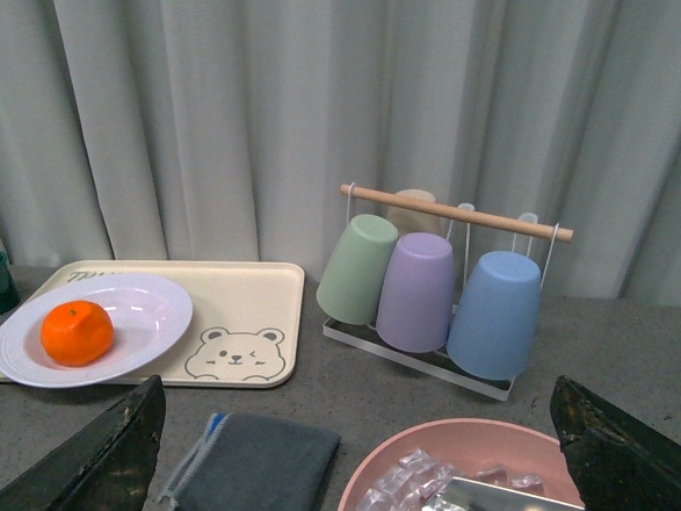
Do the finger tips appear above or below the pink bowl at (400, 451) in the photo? In the photo, the finger tips are above the pink bowl at (400, 451).
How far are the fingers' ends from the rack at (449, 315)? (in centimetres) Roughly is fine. Looks like 39 centimetres.
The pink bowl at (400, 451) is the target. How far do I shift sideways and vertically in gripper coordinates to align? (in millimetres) It's 55 millimetres right and 193 millimetres down.
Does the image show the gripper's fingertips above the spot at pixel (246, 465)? Yes.
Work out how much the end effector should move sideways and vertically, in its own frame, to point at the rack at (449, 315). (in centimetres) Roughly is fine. Move the gripper 13 centimetres right and 19 centimetres down.
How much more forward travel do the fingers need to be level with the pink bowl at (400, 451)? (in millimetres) About 146 millimetres along the axis.
